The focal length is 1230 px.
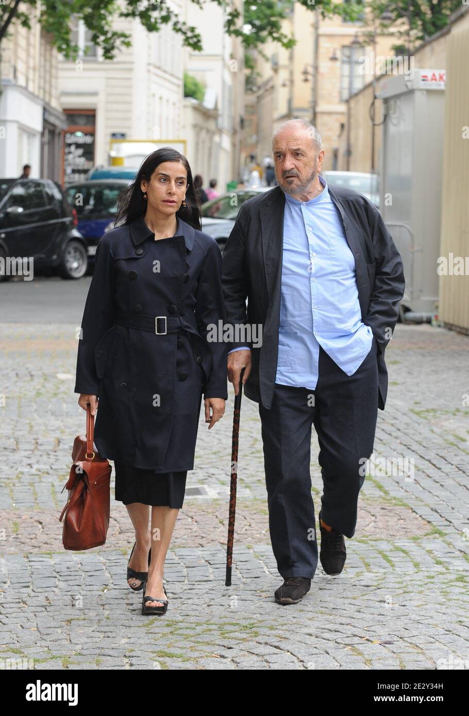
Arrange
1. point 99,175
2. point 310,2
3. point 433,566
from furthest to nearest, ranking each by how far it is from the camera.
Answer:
point 99,175, point 310,2, point 433,566

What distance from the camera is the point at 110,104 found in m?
49.0

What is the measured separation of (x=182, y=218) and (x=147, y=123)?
46.1m

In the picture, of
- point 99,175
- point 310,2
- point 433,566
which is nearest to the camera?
point 433,566

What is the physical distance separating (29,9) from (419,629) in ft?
107

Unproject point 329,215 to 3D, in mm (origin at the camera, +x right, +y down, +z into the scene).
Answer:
(391, -587, 5059)

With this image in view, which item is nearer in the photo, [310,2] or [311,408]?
[311,408]

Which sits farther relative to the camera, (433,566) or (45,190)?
(45,190)

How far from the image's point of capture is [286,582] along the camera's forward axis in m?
5.08

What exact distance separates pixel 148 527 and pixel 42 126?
111ft

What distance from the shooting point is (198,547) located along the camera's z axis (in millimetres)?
5910

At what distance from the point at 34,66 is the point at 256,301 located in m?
33.9

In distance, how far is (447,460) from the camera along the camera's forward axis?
25.8 ft

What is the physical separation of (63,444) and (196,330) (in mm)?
3720

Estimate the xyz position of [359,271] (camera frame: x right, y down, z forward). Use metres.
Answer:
(0.52, -0.36, 5.07)

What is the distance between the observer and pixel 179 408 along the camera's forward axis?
486cm

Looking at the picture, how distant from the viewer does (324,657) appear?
430cm

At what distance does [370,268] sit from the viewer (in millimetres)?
5125

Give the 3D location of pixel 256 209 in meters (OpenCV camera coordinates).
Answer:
(0.09, -0.61, 5.10)

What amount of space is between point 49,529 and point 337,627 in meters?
2.05

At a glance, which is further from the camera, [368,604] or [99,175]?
[99,175]

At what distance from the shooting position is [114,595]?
16.9ft

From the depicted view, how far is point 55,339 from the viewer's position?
14.3m
